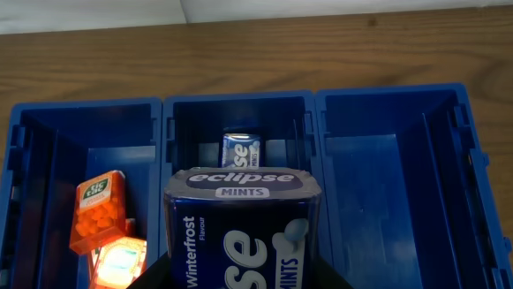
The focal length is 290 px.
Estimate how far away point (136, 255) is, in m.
0.211
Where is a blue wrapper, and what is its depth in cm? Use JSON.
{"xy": [242, 151], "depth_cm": 23.3}
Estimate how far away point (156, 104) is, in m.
0.189
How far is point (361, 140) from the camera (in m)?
0.260
